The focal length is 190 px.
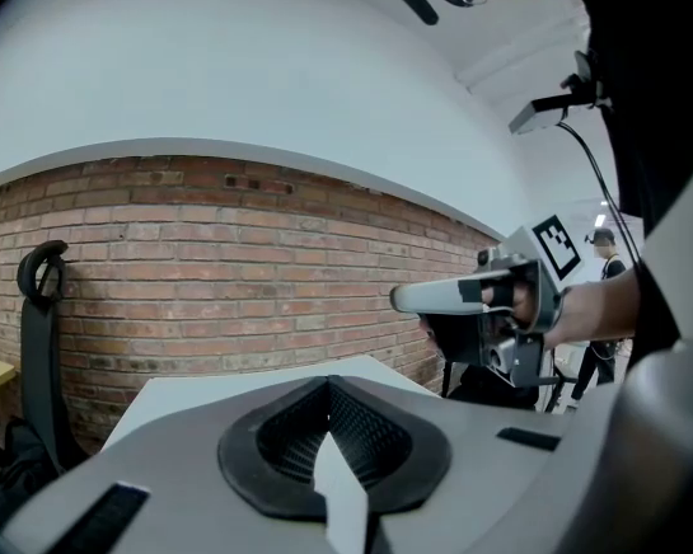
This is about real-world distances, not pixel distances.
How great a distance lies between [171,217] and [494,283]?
714mm

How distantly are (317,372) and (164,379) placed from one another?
488 mm

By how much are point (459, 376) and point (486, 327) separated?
127.9cm

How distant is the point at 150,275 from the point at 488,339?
0.740m

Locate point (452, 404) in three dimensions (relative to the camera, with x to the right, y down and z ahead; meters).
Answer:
(0.048, 0.056, 0.071)

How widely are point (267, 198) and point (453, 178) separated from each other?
35.46 inches

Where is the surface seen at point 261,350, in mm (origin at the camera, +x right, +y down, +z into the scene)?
(-272, 235, 554)

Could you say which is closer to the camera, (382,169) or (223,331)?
(223,331)

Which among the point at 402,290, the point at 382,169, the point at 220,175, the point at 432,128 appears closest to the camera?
the point at 402,290

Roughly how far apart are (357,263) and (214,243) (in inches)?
19.89

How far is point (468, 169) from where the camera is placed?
991mm

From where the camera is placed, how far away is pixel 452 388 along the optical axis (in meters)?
1.022

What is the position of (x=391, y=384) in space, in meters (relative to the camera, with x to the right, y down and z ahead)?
(0.140, 0.324, 0.530)

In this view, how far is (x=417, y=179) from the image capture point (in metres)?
0.734

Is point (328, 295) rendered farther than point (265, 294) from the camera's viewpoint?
Yes

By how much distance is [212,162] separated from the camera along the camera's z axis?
475 mm

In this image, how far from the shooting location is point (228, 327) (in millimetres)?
506

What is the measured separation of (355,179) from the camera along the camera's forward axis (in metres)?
0.662

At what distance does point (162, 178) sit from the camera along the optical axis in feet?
1.302

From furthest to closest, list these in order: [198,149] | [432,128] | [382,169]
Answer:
[432,128] > [382,169] > [198,149]

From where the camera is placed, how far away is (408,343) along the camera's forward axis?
35.62 inches

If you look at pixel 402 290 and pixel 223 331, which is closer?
pixel 402 290

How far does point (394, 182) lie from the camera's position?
66.8cm
